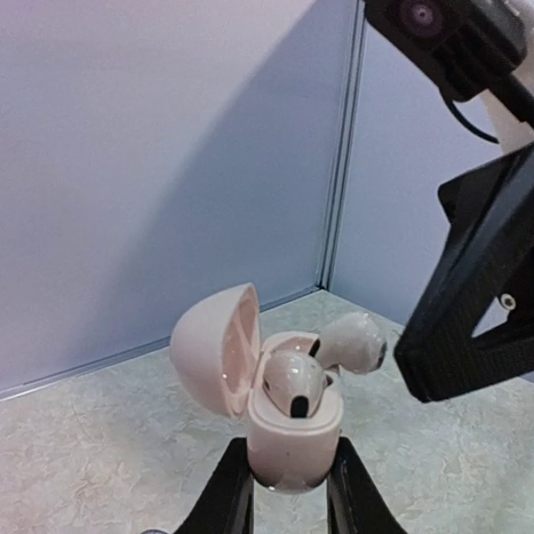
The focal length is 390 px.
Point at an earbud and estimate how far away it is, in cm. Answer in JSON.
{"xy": [351, 342], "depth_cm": 9.0}
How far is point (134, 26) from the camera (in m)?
0.491
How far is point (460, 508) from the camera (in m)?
0.392
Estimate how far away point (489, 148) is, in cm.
72.0
